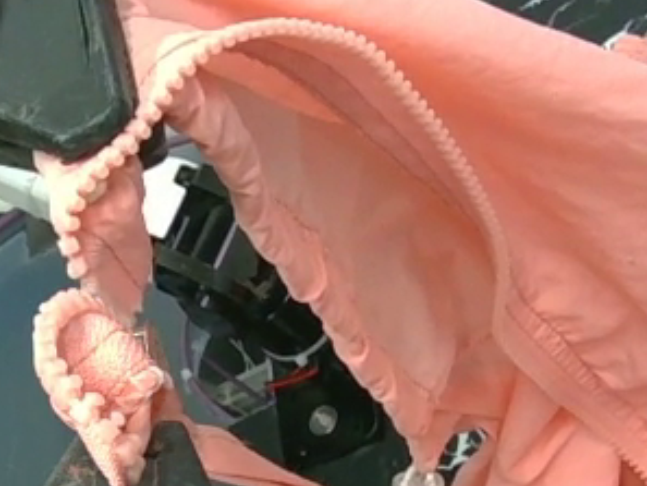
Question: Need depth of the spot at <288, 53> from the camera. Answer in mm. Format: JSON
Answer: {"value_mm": 180}

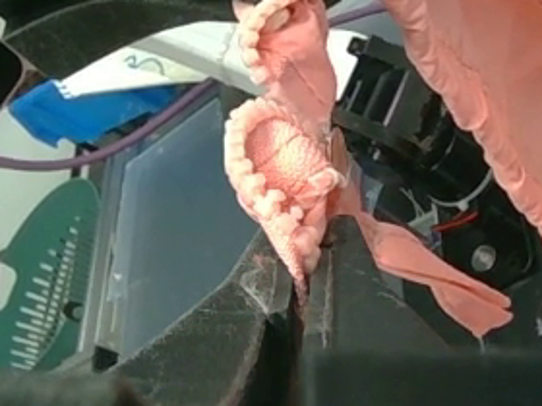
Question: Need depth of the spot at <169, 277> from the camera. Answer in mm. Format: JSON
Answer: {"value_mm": 903}

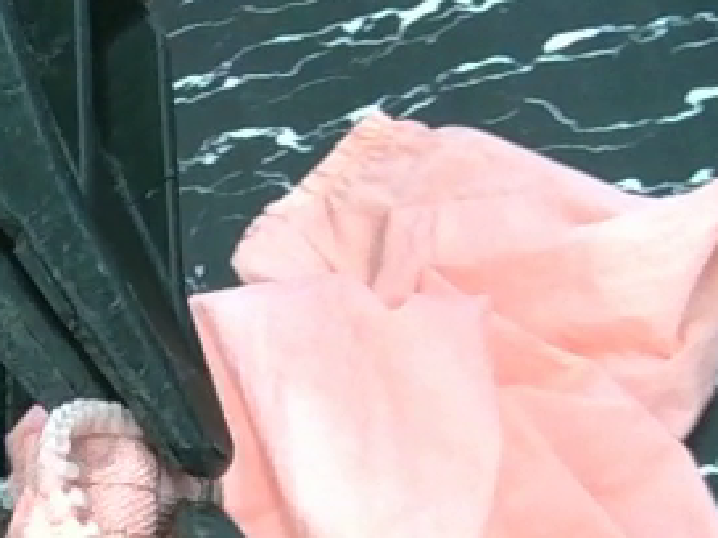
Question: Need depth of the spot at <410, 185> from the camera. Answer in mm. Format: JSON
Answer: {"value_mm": 519}

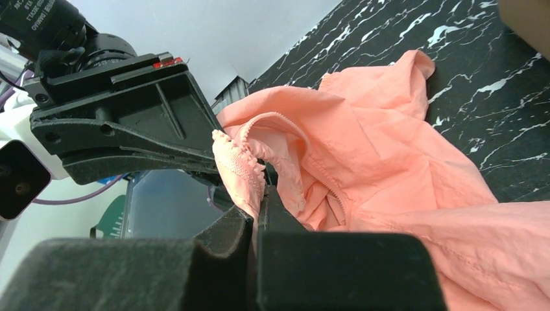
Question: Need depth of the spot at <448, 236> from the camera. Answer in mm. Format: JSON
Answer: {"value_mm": 229}

